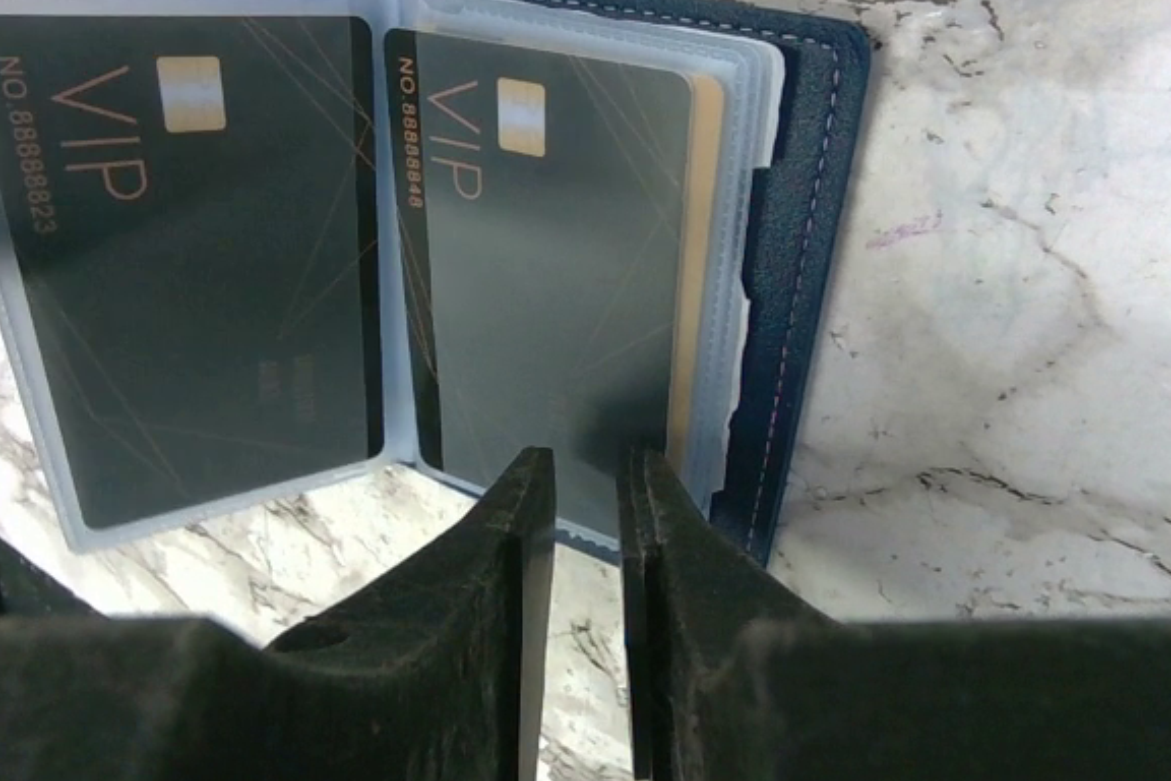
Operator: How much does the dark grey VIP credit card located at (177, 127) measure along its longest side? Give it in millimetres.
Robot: about 80 millimetres
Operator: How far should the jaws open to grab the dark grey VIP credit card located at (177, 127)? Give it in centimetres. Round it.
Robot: about 5 centimetres
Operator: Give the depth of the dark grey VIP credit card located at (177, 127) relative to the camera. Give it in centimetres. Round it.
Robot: about 13 centimetres
